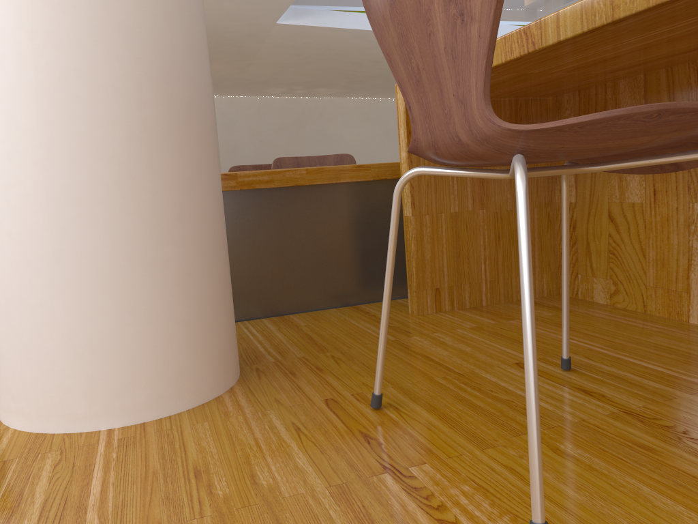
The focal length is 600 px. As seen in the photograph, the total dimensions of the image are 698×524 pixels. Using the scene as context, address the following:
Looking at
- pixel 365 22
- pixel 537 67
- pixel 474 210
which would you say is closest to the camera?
pixel 537 67

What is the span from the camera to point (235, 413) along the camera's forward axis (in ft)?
3.20

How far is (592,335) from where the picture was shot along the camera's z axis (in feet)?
4.20

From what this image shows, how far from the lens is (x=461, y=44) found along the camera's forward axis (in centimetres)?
64

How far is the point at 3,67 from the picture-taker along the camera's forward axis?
879mm

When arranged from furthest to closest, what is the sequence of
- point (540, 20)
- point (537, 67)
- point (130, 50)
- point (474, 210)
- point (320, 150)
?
point (320, 150) → point (474, 210) → point (537, 67) → point (540, 20) → point (130, 50)

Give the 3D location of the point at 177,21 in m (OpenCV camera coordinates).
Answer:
(-0.28, -0.39, 0.98)

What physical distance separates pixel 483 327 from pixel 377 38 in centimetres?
78

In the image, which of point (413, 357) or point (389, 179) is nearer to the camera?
point (413, 357)

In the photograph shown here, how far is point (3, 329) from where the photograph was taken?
954 millimetres

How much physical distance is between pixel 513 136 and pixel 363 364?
679mm

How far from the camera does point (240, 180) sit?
1641 mm

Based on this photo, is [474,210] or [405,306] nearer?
[474,210]

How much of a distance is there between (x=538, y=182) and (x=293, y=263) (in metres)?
0.72

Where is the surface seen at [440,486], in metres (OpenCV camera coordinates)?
(0.11, 0.26, 0.70)

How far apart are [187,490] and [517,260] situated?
1184mm

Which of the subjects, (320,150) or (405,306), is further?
(320,150)

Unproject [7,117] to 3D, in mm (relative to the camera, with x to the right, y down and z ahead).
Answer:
(-501, -213, 888)

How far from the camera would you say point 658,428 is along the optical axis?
0.81 metres

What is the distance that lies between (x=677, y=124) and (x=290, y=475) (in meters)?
0.59

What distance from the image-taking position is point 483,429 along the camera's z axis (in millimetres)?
845

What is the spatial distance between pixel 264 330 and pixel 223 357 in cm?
46

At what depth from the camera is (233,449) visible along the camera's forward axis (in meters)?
0.84
